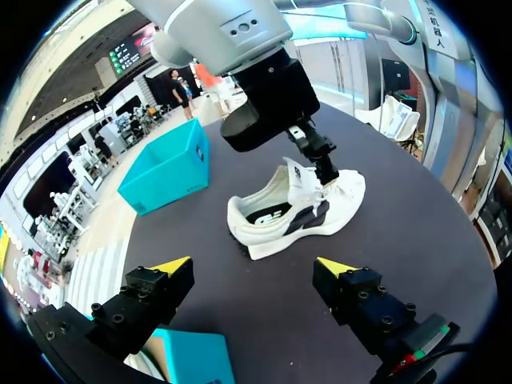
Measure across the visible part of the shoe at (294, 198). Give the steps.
Real span ~ 13.1 cm
Endpoints: (284, 166), (307, 235)
Apparent span = sqrt((307 - 284)**2 + (235 - 166)**2) = 73 px
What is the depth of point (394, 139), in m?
0.992
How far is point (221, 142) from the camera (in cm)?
72.4
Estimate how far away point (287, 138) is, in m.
0.581
